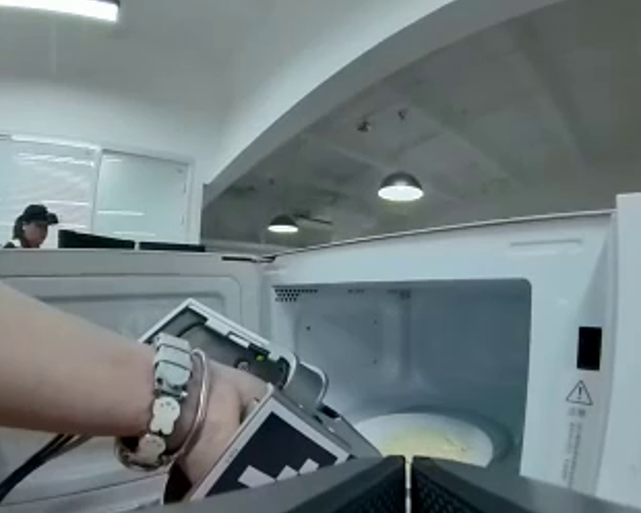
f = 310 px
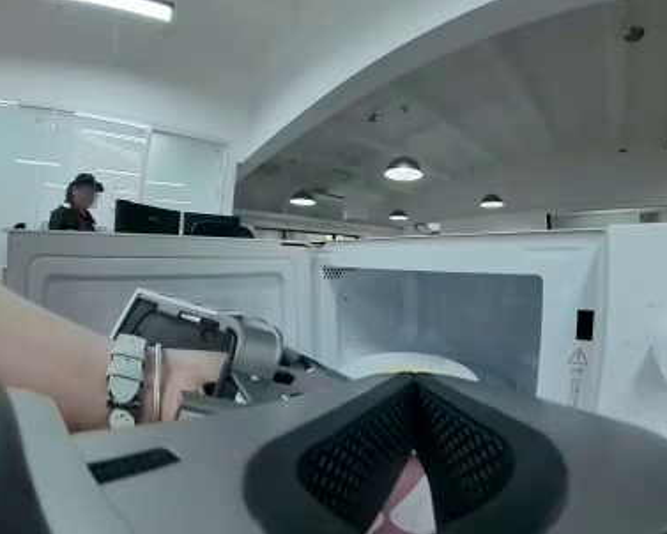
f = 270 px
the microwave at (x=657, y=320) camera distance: 0.08 metres
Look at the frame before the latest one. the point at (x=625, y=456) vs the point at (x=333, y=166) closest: The point at (x=625, y=456)
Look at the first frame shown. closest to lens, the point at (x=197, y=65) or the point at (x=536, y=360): The point at (x=536, y=360)
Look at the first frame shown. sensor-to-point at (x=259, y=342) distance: 0.20 metres
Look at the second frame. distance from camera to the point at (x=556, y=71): 1.96 metres
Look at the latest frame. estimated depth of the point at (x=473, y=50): 2.10 metres
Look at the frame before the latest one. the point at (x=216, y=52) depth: 3.39 metres
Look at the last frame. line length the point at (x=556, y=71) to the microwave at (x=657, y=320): 3.86 metres
